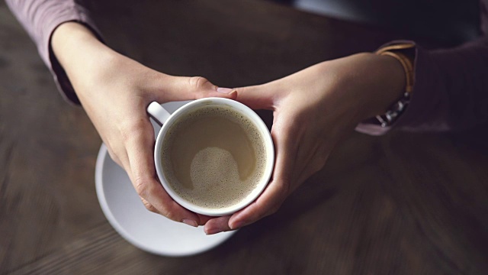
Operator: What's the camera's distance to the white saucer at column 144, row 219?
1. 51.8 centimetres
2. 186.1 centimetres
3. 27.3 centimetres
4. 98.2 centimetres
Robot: 1. 51.8 centimetres
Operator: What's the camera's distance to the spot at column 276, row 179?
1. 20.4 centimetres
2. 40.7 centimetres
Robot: 2. 40.7 centimetres
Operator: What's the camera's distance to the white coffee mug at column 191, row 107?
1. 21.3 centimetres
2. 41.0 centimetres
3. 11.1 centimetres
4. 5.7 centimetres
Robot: 2. 41.0 centimetres
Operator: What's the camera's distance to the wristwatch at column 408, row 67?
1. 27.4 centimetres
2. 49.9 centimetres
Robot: 2. 49.9 centimetres
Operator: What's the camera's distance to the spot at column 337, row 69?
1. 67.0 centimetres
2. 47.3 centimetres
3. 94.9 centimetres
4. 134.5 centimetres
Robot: 2. 47.3 centimetres
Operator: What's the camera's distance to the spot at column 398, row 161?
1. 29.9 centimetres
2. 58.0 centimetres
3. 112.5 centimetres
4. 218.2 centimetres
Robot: 2. 58.0 centimetres
